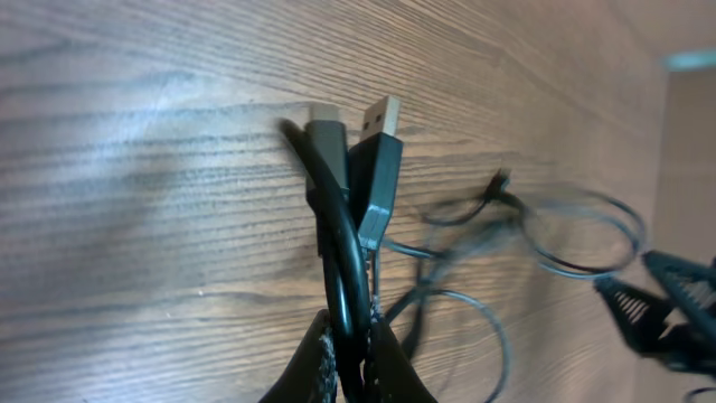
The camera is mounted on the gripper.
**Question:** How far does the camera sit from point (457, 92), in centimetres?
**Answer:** 33.6

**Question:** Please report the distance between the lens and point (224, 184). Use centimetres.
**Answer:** 21.2

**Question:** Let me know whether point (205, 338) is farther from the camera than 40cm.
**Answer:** No.

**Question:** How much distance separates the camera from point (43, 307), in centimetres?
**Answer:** 16.6

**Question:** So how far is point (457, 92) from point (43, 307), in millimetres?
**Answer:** 328

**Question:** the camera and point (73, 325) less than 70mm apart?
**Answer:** No.

